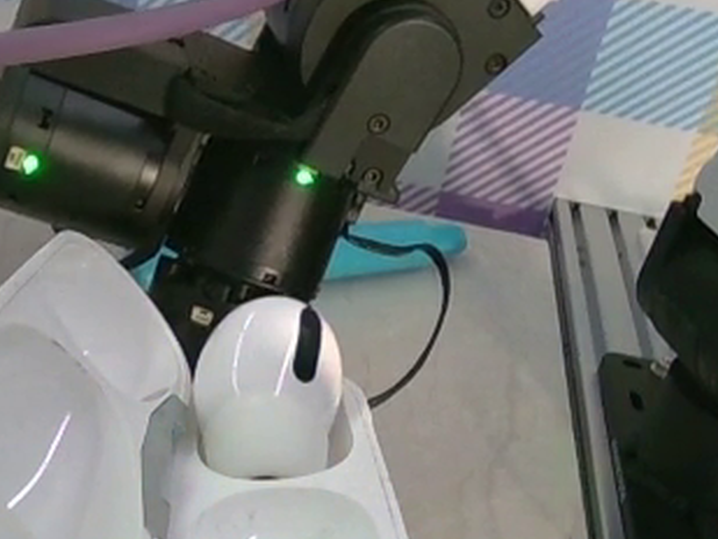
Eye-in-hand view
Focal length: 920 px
<question>Work out how far the spot at pixel (x=291, y=509) is from the camera's viewpoint. [centimetres] No need to be exact. Tell me briefly.</question>
<answer>About 7 centimetres from the camera.</answer>
<question>Which one's further back, the spot at pixel (x=289, y=182) or the spot at pixel (x=24, y=410)? Tell me briefly.</question>
<answer>It's the spot at pixel (x=289, y=182).</answer>
<question>If you measured straight from the spot at pixel (x=491, y=414) to the spot at pixel (x=291, y=509) with a ruler, what would you get? [centimetres] No need to be exact. Tell me briefly.</question>
<answer>I get 44 centimetres.</answer>
<question>The spot at pixel (x=340, y=180) or the spot at pixel (x=247, y=407), farther from camera? Tell me briefly.</question>
<answer>Probably the spot at pixel (x=340, y=180).</answer>
<question>How far from the camera would you say the spot at pixel (x=70, y=101) is? [centimetres] No need to be exact. Tell me briefly.</question>
<answer>Roughly 26 centimetres.</answer>
